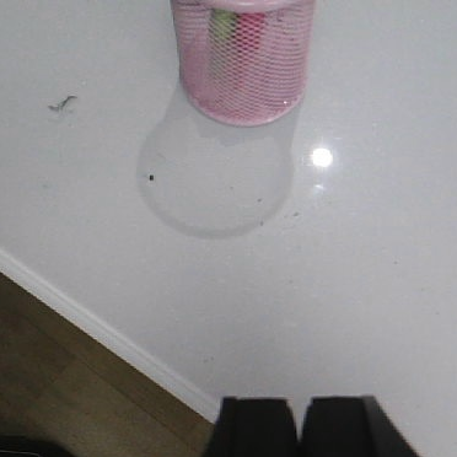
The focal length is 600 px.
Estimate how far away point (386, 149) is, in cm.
38.1
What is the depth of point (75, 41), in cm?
39.5
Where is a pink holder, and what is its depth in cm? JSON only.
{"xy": [242, 48], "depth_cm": 31.7}
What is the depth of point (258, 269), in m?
0.346
